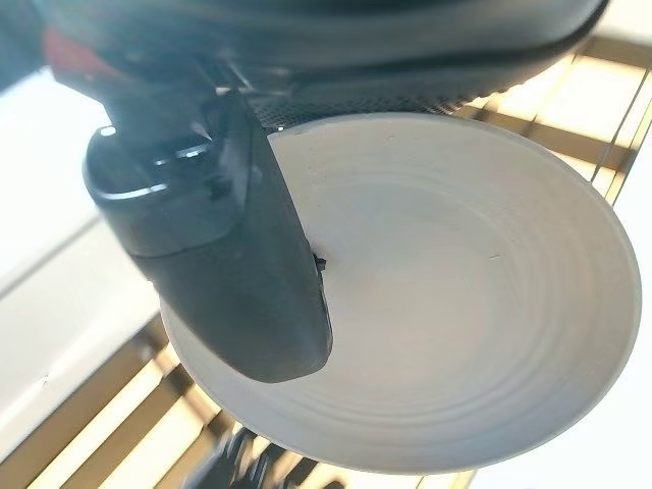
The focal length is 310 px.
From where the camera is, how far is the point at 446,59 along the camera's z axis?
5.7 centimetres

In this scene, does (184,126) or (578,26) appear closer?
(184,126)

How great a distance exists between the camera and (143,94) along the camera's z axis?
0.126ft

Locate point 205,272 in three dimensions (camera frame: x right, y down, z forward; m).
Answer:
(-0.018, 0.003, 0.047)

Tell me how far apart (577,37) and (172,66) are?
3.15 inches

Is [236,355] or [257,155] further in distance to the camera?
[236,355]

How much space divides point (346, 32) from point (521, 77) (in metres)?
0.05

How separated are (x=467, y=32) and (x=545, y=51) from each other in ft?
0.07

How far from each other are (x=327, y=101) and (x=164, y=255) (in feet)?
0.14

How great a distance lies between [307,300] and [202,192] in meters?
0.03

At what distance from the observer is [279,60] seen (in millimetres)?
52

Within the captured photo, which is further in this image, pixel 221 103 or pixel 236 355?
pixel 236 355

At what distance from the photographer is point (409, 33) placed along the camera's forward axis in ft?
0.17

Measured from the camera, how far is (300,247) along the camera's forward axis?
0.193 ft

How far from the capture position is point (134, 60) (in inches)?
1.44

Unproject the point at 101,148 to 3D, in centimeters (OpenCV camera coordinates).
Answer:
(-2.7, -1.3, 3.7)

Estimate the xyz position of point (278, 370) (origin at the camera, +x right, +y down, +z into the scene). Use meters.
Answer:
(-0.013, 0.033, 0.087)

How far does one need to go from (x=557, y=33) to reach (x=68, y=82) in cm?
8.3

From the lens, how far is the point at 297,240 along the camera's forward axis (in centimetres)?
6.0

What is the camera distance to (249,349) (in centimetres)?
7.1

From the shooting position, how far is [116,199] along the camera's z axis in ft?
0.12
